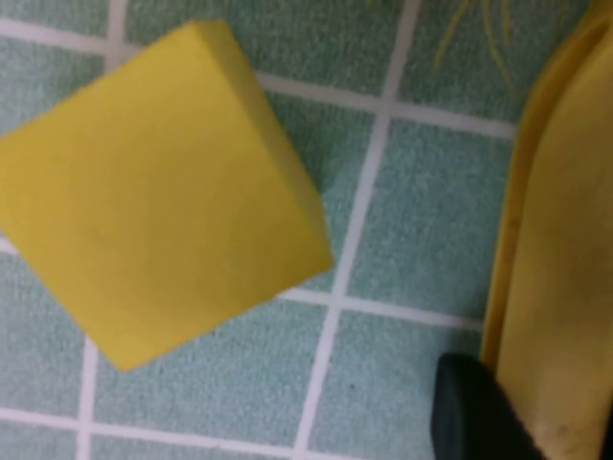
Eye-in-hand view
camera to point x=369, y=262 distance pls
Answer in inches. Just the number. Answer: 4.6
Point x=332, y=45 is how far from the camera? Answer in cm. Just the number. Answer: 10.2
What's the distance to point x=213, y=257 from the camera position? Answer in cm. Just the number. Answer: 8.0
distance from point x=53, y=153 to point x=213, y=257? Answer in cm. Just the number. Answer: 2.4
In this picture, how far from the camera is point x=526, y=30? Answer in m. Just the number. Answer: 0.102
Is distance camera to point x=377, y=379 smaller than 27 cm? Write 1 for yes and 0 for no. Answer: 1
